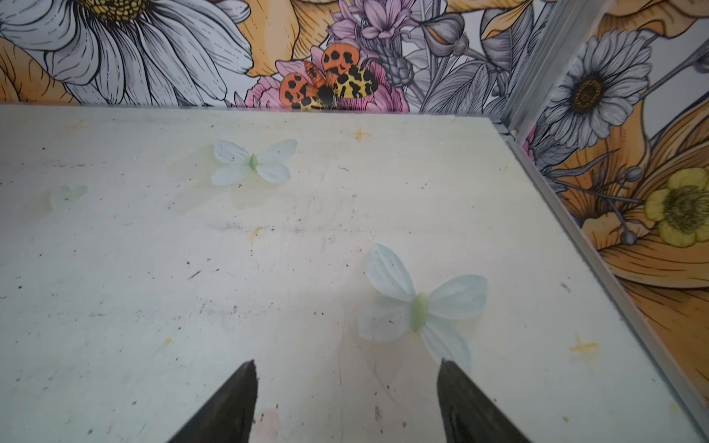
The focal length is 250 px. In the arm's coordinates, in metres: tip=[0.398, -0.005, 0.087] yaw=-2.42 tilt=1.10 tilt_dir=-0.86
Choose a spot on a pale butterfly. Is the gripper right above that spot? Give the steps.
Pale butterfly: pixel (422, 312)
Where the gripper would land: (342, 399)
Gap right in the picture ~ 0.063 m
Gap up in the picture ~ 0.054 m
Picture right, in the arm's axes = (cos(yaw), sin(yaw)) = (cos(-2.42), sin(-2.42)) = (-0.751, -0.661)
Picture up, in the arm's axes = (-sin(yaw), cos(yaw)) = (0.661, -0.751)
Move = gap right * picture right + gap up * picture up = 0.063 * (-0.751, -0.661) + 0.054 * (0.661, -0.751) = (-0.012, -0.082) m
New position = tip + move = (0.398, -0.005) + (-0.012, -0.082) = (0.386, -0.087) m
Length of the move = sqrt((-0.012)**2 + (-0.082)**2) = 0.083 m
Lined up (within 0.02 m)? 0.083 >= 0.02, so no
